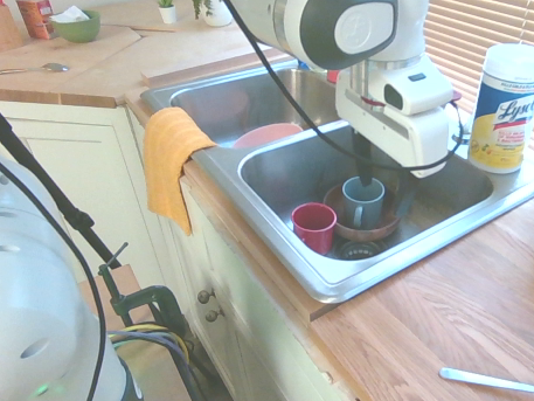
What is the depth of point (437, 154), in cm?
52.1
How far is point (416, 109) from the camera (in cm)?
48.7
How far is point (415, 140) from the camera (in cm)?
51.1
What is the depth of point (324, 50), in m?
0.425
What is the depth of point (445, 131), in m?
0.514
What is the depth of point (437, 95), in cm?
49.3
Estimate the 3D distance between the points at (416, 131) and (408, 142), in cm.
3.3
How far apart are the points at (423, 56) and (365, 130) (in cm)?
13.1
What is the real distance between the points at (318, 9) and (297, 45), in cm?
4.2
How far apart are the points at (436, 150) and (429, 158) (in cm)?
1.2
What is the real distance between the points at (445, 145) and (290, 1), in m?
0.228
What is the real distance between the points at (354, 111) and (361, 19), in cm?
20.3
